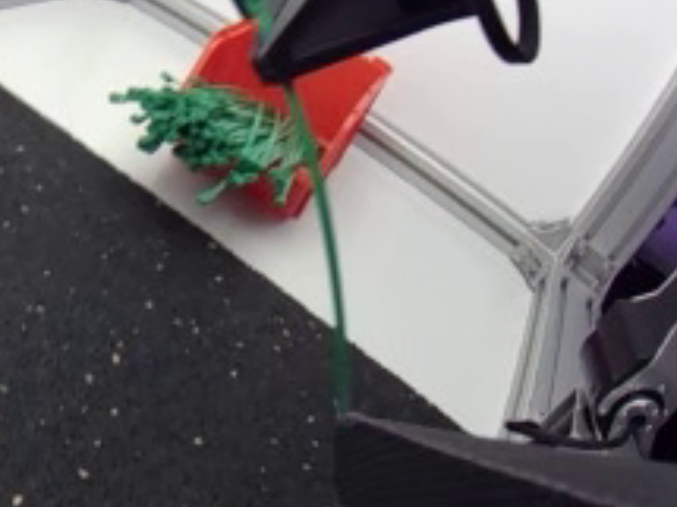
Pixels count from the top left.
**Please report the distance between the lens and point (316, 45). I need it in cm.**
21.2 centimeters

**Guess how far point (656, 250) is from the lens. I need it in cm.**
139.1 centimeters

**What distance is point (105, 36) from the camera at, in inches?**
30.8 inches

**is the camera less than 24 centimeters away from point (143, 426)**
No

